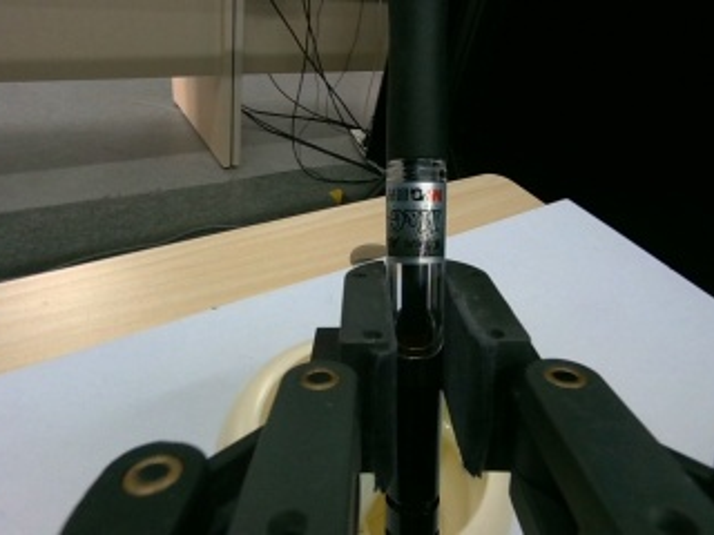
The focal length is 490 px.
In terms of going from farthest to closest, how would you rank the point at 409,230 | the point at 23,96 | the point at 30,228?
the point at 23,96 → the point at 30,228 → the point at 409,230

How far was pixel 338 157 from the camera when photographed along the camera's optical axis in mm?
1907

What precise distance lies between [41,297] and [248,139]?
169.7 centimetres

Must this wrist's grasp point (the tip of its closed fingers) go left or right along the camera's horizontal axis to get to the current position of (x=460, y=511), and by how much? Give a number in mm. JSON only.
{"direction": "right", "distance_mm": 20}

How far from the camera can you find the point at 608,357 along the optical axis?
0.348 meters

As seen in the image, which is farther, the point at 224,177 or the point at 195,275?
the point at 224,177

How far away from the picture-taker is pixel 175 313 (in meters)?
0.341

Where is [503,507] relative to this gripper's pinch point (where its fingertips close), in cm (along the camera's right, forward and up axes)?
(3.3, 3.8, -6.8)

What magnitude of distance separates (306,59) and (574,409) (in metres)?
1.696

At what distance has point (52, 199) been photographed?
1454 millimetres

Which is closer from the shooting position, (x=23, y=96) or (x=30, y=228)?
(x=30, y=228)

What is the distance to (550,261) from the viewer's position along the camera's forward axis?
0.428 metres

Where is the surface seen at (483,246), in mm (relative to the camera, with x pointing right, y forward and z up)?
(113, 430, 19)

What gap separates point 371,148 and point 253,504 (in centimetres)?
155.4

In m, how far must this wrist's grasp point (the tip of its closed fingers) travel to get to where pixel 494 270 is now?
0.310

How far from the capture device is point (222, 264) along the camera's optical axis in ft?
1.272

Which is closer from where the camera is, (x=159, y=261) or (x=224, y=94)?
(x=159, y=261)

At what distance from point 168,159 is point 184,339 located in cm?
159.1

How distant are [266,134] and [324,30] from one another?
0.546 metres

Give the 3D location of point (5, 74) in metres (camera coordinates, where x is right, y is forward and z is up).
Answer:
(-0.896, 1.257, 0.494)

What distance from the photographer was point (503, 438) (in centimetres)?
7.7

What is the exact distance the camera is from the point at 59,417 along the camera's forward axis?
249 mm

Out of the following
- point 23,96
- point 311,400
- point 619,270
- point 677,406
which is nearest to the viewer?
point 311,400

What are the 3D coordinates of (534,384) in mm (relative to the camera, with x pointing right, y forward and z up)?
(25, 68, -17)

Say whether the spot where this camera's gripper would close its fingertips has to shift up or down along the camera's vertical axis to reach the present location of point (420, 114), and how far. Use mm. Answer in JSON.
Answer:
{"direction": "up", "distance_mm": 36}

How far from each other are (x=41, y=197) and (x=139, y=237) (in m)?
0.344

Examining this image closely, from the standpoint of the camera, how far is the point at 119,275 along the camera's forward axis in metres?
0.360
